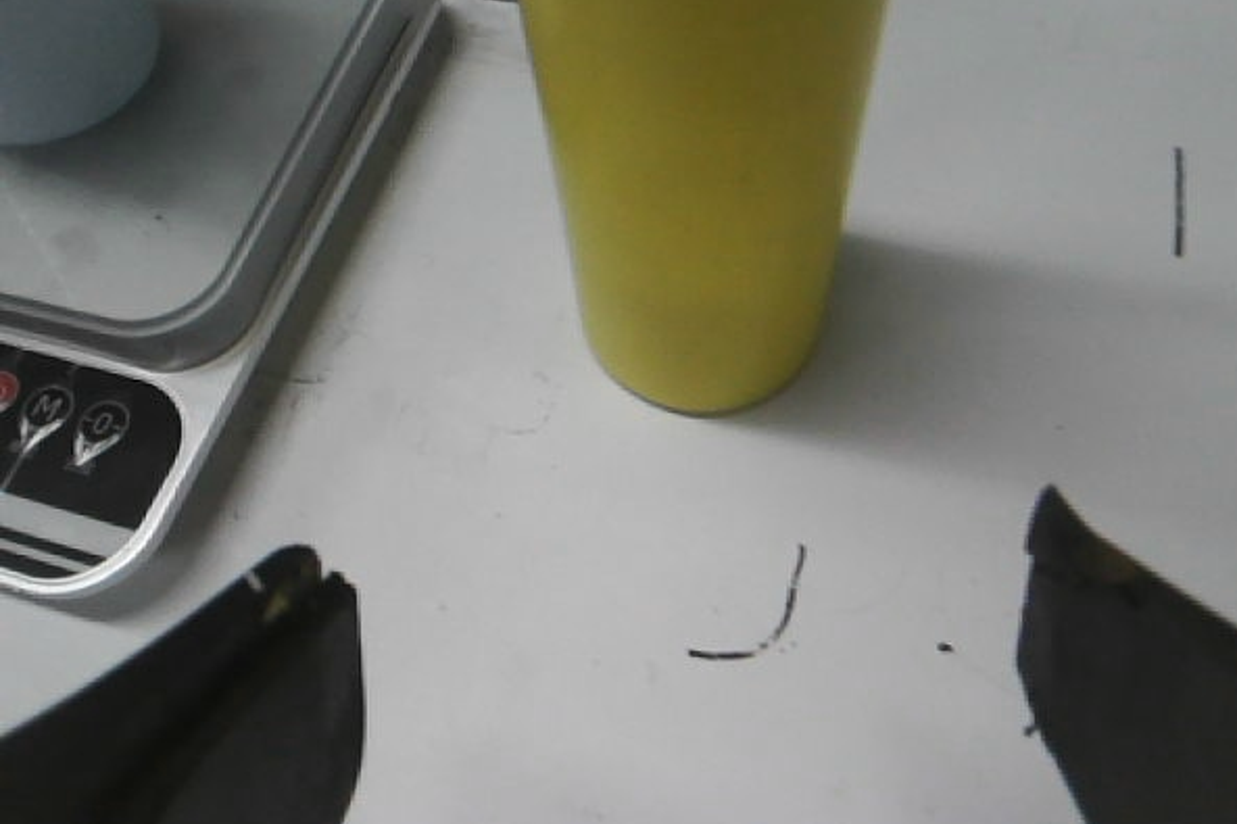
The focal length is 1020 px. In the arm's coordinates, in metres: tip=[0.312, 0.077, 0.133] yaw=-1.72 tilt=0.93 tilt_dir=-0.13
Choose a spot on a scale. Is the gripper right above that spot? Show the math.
Scale: pixel (159, 230)
Going straight down, the gripper lands at: (701, 788)
Offset right in the image ≈ -0.125 m
Offset up in the image ≈ 0.118 m
Image right, in the arm's axes = (cos(yaw), sin(yaw)) = (cos(-1.72), sin(-1.72)) = (-0.149, -0.989)
Image up, in the arm's axes = (-sin(yaw), cos(yaw)) = (0.989, -0.149)
Move = offset right × image right + offset up × image up = -0.125 × (-0.149, -0.989) + 0.118 × (0.989, -0.149) = (0.135, 0.106) m
Target = tip + move = (0.312, 0.077) + (0.135, 0.106) = (0.447, 0.183) m
Distance to move = √(0.135² + 0.106²) = 0.172 m
Lined up (within 0.02 m)? 0.172 ≥ 0.02, so no
